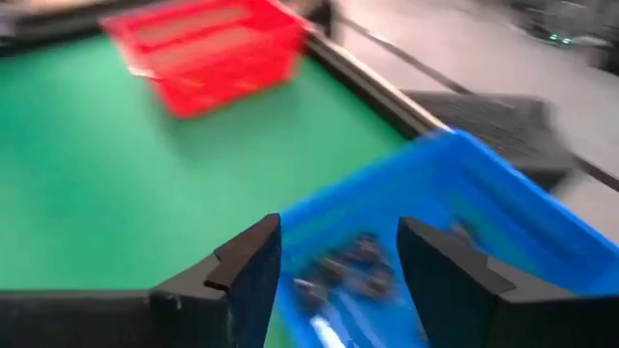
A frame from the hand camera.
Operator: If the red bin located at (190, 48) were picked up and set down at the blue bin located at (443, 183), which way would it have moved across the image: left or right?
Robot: right
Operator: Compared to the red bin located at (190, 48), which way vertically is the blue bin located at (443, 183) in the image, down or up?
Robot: down
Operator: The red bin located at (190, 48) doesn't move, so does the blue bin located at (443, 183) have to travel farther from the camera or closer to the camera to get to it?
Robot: farther
